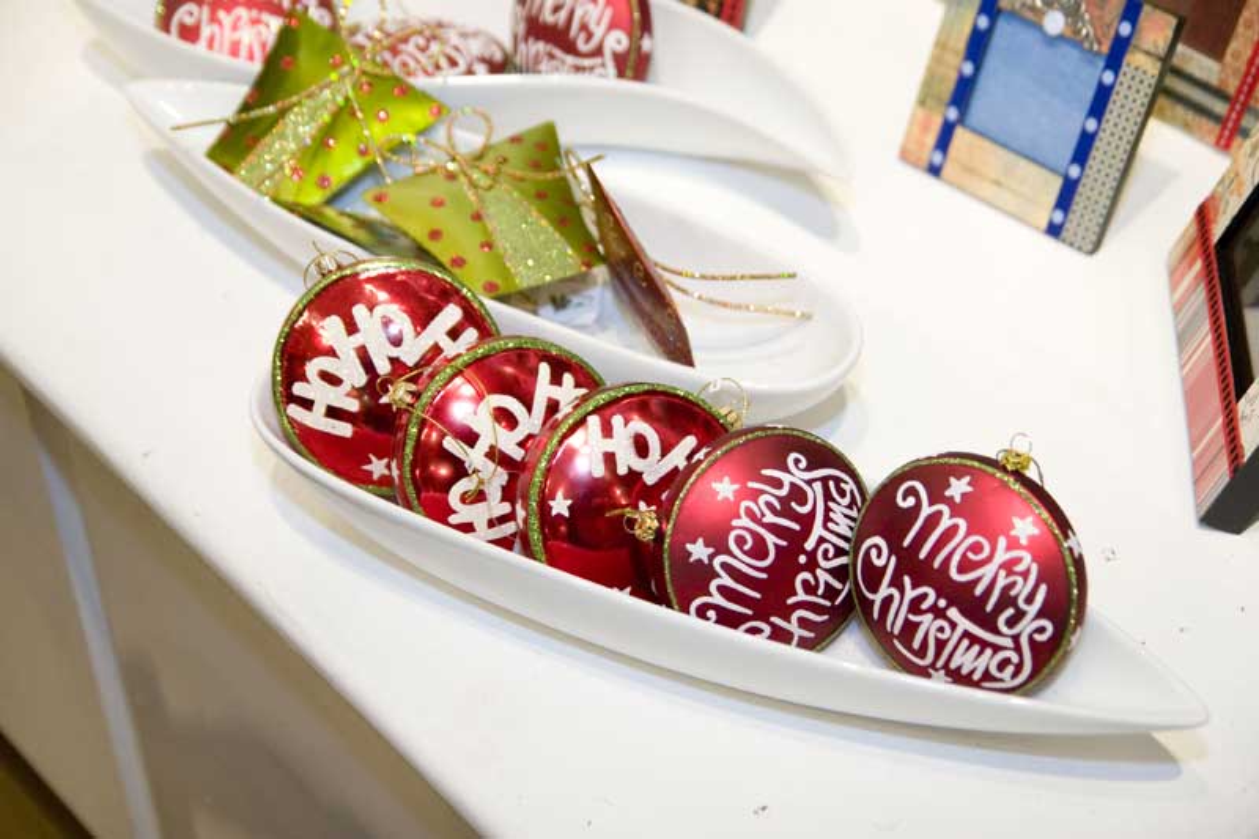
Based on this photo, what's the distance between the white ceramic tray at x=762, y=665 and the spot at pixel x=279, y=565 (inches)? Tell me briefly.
Just about 7.3 in.

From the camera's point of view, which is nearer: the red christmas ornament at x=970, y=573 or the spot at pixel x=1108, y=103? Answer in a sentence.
It looks like the red christmas ornament at x=970, y=573 is nearer.

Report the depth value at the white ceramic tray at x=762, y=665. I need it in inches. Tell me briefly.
25.7 in or so.

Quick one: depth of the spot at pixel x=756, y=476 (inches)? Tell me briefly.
26.4 in from the camera.

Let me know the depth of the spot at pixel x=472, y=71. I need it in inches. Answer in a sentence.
The depth is 36.6 in.

